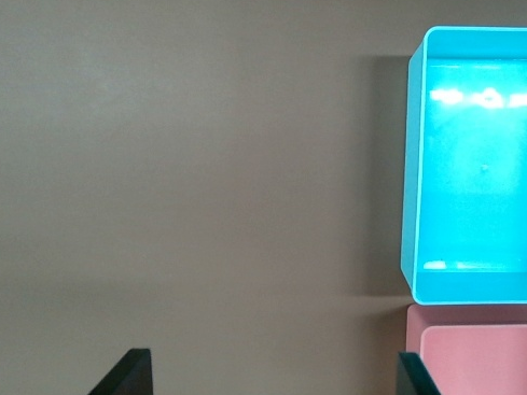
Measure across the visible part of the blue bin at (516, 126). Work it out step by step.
Actual span ≈ 31.7 cm
Opposite edges: (513, 303), (523, 28)
Span in pixels = √((523 - 513)² + (303 - 28)²) = 275 px
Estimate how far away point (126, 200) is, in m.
0.57
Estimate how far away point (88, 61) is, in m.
0.55
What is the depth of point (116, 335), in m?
0.60
